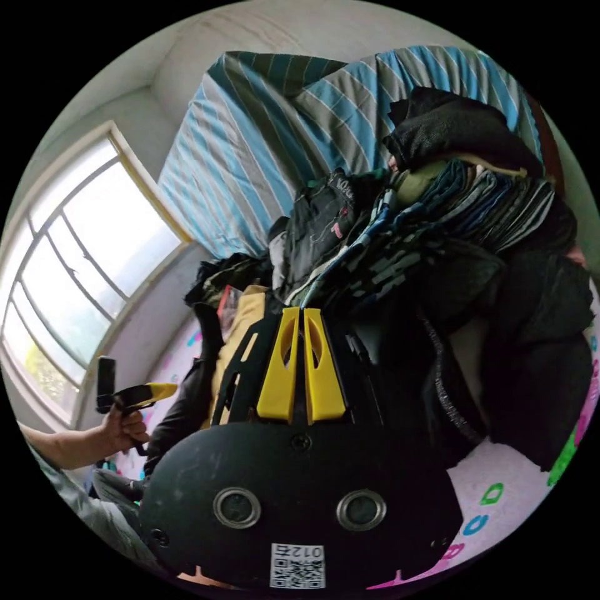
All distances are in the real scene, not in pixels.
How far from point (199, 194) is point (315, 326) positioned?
46.54 inches

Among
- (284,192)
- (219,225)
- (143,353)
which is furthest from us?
(143,353)

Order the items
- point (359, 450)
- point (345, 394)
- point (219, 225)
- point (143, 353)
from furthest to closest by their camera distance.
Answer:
1. point (143, 353)
2. point (219, 225)
3. point (345, 394)
4. point (359, 450)

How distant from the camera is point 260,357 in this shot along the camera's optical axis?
0.078 metres

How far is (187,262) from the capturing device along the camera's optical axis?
1653 mm

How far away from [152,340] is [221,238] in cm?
135.0

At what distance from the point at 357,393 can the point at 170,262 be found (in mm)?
2142

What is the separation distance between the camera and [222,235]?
3.394 ft

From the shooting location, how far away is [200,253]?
5.746 feet

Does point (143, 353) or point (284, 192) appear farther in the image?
point (143, 353)

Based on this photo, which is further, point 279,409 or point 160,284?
point 160,284

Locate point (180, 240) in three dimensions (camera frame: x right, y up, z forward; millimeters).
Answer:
(-1314, 719, 1637)

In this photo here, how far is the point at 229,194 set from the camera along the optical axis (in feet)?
2.346

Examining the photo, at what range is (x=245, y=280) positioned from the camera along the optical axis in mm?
868

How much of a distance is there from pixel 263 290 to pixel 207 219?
30.21 inches

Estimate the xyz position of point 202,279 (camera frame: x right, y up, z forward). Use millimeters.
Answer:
(-553, 148, 926)

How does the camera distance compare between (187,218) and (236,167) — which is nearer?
(236,167)

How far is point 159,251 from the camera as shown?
1.619 meters

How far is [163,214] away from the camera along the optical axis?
137.1cm

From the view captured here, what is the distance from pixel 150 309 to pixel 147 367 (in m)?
0.642

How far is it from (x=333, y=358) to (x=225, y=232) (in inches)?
44.13

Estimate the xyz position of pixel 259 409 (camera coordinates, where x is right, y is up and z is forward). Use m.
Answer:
(-0.015, -0.039, 0.058)

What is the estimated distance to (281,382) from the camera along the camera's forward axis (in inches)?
2.70
